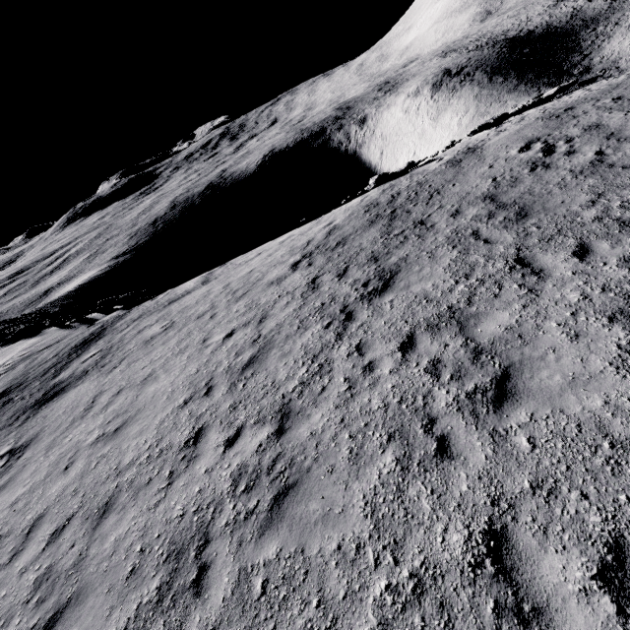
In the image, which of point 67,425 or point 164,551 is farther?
point 67,425

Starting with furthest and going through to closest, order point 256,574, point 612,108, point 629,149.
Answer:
1. point 612,108
2. point 629,149
3. point 256,574

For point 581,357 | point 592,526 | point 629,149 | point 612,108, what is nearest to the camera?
point 592,526

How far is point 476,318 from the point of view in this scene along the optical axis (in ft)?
20.8

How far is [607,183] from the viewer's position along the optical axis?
8016 millimetres

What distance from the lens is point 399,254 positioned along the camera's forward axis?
31.3 feet

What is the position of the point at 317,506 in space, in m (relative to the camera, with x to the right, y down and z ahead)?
(0.04, 2.91, 4.79)

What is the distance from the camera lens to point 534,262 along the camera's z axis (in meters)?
6.92

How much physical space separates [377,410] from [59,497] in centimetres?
772

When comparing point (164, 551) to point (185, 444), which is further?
point (185, 444)

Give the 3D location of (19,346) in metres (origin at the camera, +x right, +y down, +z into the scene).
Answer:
(-19.76, 2.14, 21.05)

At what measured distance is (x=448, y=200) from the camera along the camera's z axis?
11.1 metres

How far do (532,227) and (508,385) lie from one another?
196 inches

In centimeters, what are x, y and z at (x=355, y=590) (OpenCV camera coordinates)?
(50, 335, 384)

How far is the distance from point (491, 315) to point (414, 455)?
3.26 m

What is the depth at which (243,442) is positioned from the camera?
250 inches

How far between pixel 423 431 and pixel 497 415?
1103mm

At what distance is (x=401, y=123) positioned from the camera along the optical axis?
72062 millimetres

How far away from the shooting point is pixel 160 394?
899 cm

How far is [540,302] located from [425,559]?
488cm

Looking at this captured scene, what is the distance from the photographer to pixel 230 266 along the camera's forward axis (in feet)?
53.0

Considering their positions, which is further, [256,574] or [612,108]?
[612,108]

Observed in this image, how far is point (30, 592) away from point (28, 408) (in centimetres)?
877
